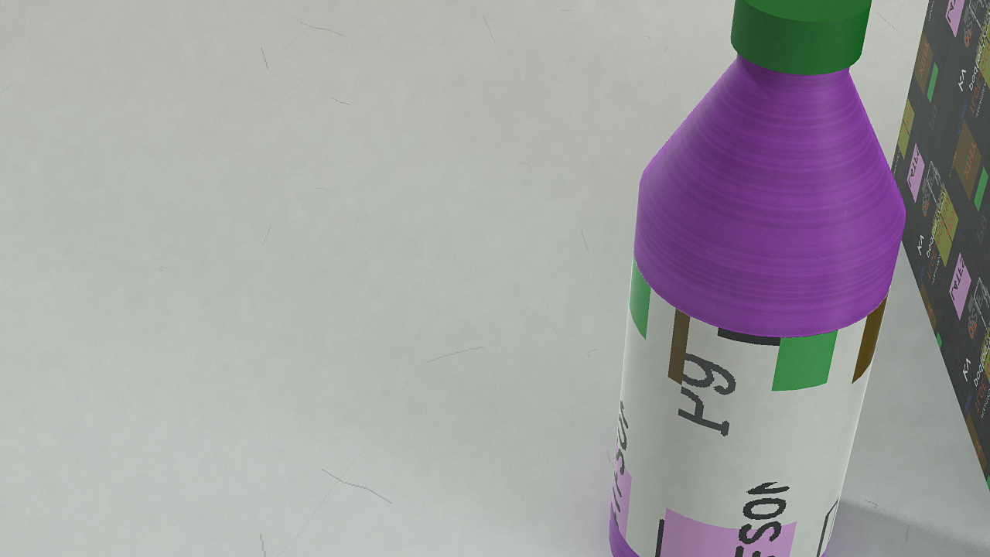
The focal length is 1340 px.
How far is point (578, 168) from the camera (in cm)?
58.0
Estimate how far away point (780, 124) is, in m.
0.30
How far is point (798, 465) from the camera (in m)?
0.35
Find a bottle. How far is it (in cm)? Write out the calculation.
Position in the image: (756, 298)
Opposite edges: (632, 268), (888, 291)
Apparent span = sqrt((888 - 632)^2 + (291 - 268)^2) = 257 px
True span ≈ 6.3 cm
Distance from the camera = focal length * true span / apparent span = 1340 * 6.3 / 257 = 32.8 cm
